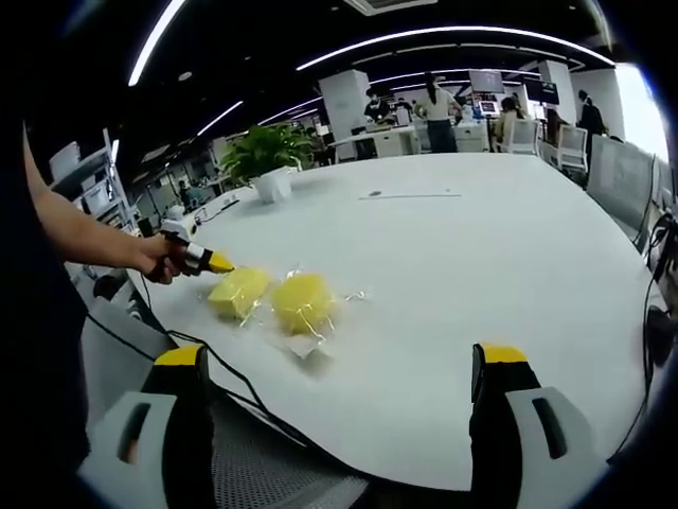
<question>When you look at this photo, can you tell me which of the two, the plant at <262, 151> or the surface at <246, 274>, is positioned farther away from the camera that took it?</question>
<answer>the plant at <262, 151></answer>
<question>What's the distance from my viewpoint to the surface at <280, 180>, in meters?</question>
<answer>about 0.839 meters</answer>
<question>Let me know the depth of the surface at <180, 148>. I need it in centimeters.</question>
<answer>about 456.3 centimeters</answer>
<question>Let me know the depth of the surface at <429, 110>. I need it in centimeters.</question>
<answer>about 213.0 centimeters</answer>
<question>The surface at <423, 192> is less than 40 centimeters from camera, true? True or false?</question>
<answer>false</answer>
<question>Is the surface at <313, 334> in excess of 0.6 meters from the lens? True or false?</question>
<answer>false</answer>
